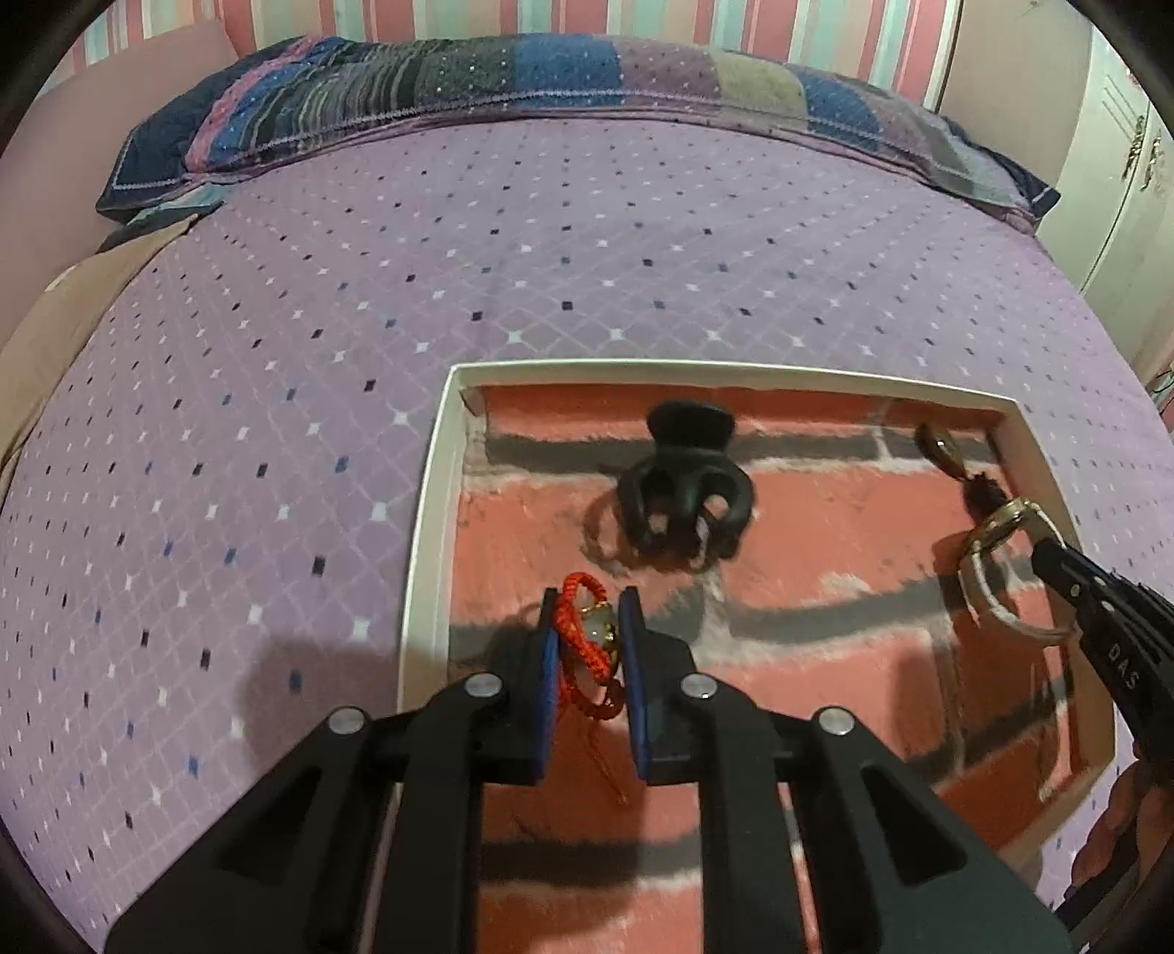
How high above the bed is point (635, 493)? Its height is 2.6 centimetres.
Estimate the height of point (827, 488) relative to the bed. It's 0.0 centimetres up.
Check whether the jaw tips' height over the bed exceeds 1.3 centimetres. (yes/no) Yes.
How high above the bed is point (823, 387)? Its height is 2.3 centimetres.
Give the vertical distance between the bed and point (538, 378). Its height is 2.6 centimetres.
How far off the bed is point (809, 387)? It's 2.3 centimetres up.
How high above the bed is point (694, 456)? It's 3.5 centimetres up.
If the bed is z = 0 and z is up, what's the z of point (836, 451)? It's 0.0 centimetres up.
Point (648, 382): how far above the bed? It's 2.3 centimetres up.
